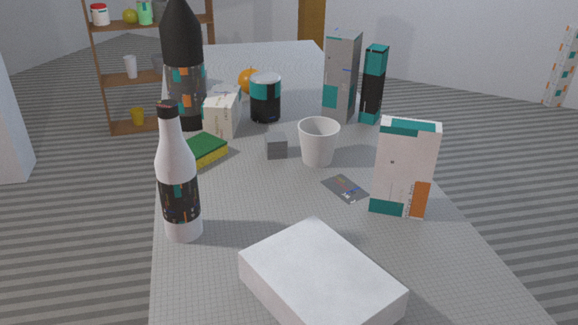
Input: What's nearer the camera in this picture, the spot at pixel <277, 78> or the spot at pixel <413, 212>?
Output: spot at pixel <413, 212>
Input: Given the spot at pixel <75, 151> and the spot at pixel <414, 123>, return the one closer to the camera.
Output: spot at pixel <414, 123>
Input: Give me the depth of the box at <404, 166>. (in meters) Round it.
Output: 0.73
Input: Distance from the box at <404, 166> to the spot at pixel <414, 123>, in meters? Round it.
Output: 0.07
